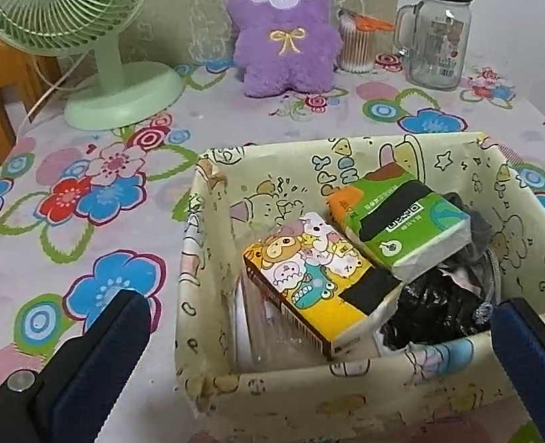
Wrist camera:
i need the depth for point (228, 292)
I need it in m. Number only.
0.247
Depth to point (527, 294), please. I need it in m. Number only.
0.204
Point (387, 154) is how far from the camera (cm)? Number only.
25.3
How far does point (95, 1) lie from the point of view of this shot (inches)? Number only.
13.3
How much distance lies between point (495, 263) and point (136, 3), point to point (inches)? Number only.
16.1
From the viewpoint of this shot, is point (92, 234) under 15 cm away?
No.
